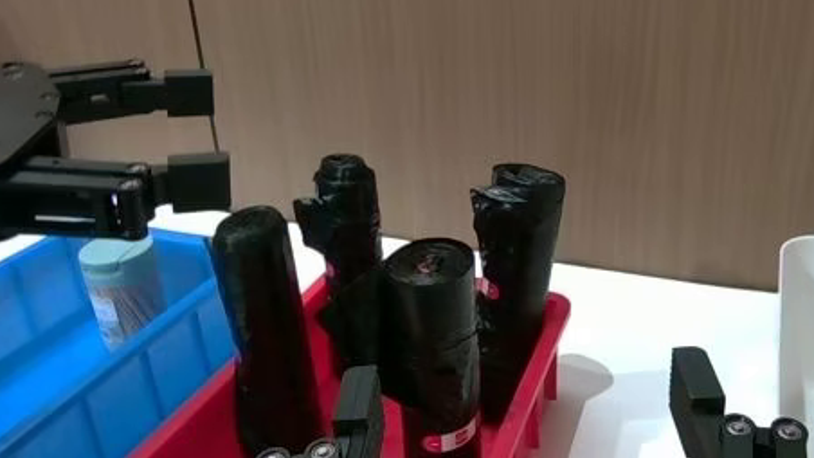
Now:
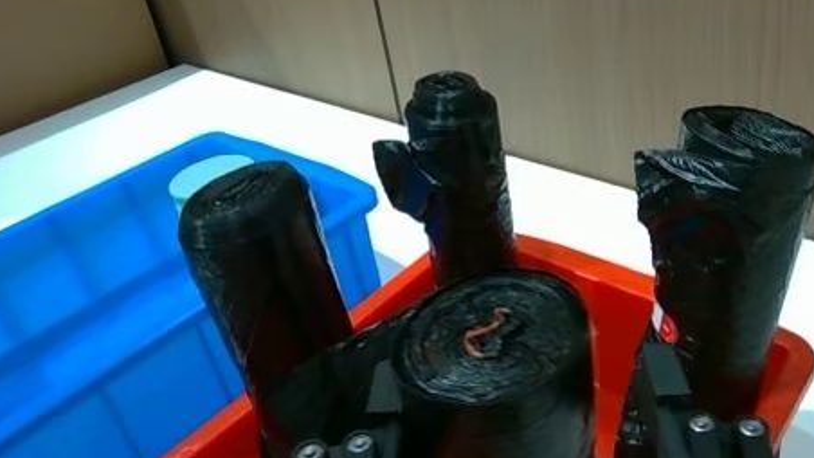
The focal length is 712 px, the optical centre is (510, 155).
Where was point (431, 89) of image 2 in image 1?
[332, 163]
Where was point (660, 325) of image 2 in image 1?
[487, 290]
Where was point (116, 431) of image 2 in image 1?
[87, 436]
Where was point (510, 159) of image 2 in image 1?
hidden
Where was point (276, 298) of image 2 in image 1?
[273, 285]
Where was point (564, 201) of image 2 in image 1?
hidden
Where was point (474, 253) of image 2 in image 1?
[360, 270]
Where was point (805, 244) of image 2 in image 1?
[554, 265]
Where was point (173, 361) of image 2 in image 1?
[126, 379]
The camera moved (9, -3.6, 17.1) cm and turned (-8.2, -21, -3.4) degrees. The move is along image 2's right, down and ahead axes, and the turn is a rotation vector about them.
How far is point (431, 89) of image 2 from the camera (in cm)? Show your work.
Same point in image 1: (332, 163)
Lens distortion: small
With the camera's turn undone = (332, 163) rotated by (8.2, 21, 3.4) degrees = (600, 58)
Shift in x = 600 - 431 = 169 px
Pixels from centre = 600 - 510 = 90 px
Depth = (focal length * move right - pixels from centre * move ahead) / shift = (712 * 9 - 90 * 17.1) / 169 = (6408 - 1539) / 169 = 4869 / 169 = 28.8 cm
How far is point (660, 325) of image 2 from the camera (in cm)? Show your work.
Same point in image 1: (487, 290)
Lens distortion: small
With the camera's turn undone = (487, 290) rotated by (8.2, 21, 3.4) degrees = (750, 196)
Shift in y = 196 - 325 = -129 px
Pixels from centre = 196 - 155 = 41 px
Depth = (focal length * move down - pixels from centre * move ahead) / shift = (712 * (-3.6) - 41 * 17.1) / (-129) = (-2563.2 - 701.1) / (-129) = -3264.3 / (-129) = 25.3 cm
